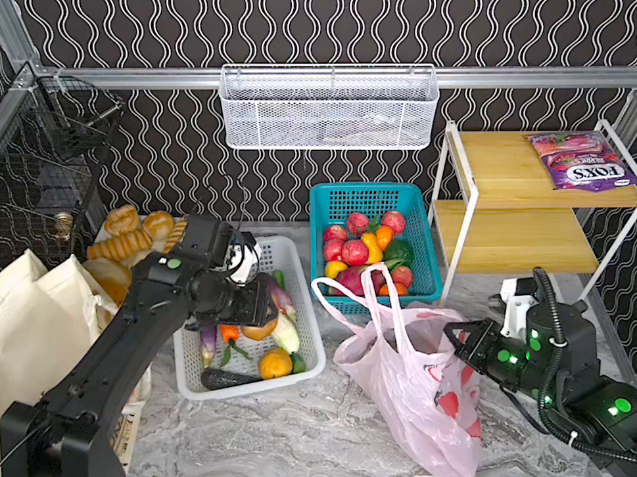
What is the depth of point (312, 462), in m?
0.864
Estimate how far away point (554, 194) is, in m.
0.824
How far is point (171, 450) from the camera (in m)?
0.882
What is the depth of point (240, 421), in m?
0.915
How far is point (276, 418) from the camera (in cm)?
91.7
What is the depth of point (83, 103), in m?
1.014
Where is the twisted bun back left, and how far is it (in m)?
(119, 219), 1.181 m
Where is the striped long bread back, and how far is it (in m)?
(116, 247), 1.132 m
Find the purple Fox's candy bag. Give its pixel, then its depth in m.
(586, 159), 0.822 m
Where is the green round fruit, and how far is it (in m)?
(398, 251), 1.095 m
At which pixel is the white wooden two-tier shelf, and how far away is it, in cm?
(506, 202), 80.5 cm
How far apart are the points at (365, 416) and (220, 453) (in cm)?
27.1
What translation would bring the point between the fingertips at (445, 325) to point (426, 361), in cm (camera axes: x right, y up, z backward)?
-3.7, -4.8, 3.7
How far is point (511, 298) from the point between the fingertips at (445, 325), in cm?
10.8
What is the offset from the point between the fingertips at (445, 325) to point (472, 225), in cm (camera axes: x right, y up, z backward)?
7.1, 16.1, -9.1
